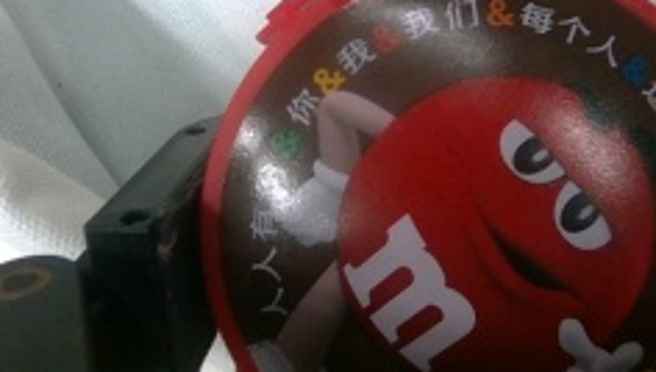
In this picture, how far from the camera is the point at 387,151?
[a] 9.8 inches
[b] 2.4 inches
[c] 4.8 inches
b
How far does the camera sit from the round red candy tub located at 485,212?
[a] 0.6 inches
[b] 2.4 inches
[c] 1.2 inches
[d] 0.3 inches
b
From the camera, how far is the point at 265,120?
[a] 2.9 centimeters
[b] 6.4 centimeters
b
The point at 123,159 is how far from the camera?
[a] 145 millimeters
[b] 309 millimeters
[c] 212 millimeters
a
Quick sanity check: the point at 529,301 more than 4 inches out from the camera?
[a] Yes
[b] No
b
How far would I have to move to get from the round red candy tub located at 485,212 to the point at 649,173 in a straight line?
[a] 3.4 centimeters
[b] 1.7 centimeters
b
